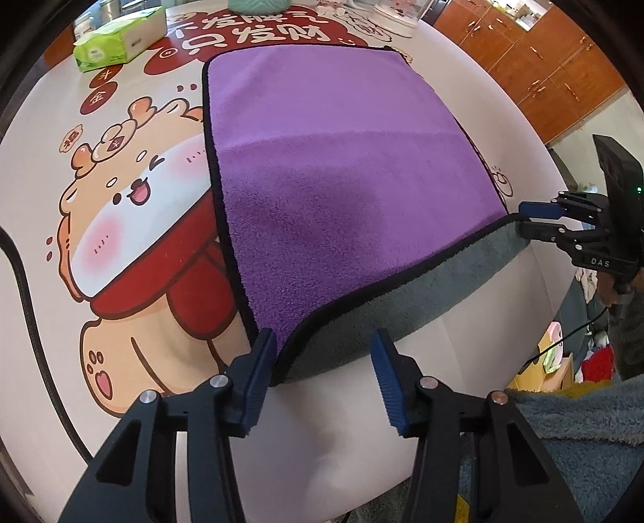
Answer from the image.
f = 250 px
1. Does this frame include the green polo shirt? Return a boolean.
false
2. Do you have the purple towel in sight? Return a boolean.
true
